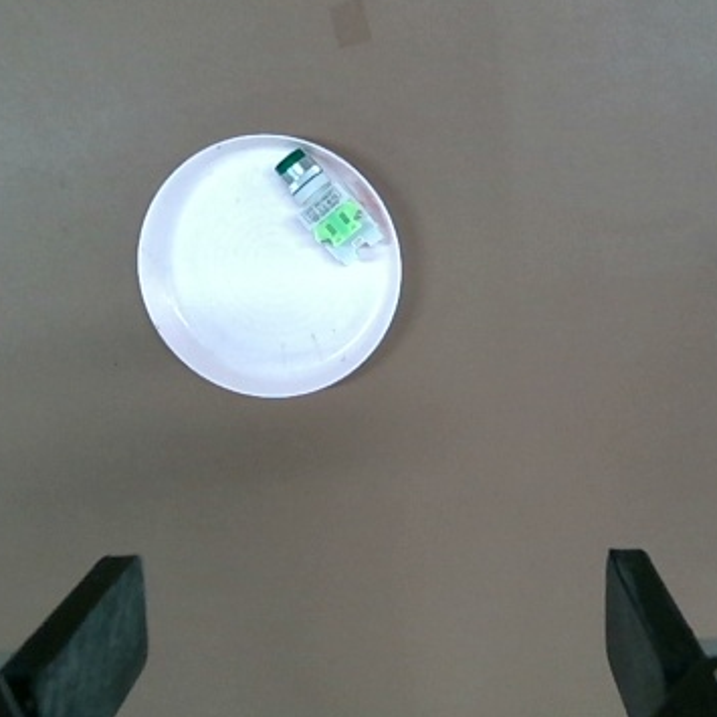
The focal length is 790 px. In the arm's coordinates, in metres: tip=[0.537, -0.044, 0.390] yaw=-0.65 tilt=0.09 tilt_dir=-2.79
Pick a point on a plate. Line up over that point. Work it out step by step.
Plate: pixel (251, 303)
Where the gripper would land: (443, 270)
Gap right in the picture: about -0.139 m
Gap up in the picture: about -0.023 m
Picture right, in the arm's axes = (cos(yaw), sin(yaw)) = (cos(-0.65), sin(-0.65)) = (0.796, -0.605)
Picture up, in the arm's axes = (-sin(yaw), cos(yaw)) = (0.605, 0.796)
Move = gap right * picture right + gap up * picture up = -0.139 * (0.796, -0.605) + (-0.023) * (0.605, 0.796) = (-0.125, 0.066) m
New position = tip + move = (0.537, -0.044) + (-0.125, 0.066) = (0.412, 0.022) m
Distance to move = sqrt((-0.125)^2 + 0.066^2) = 0.141 m
Lined up before the move (within 0.02 m)? 0.141 >= 0.02, so no
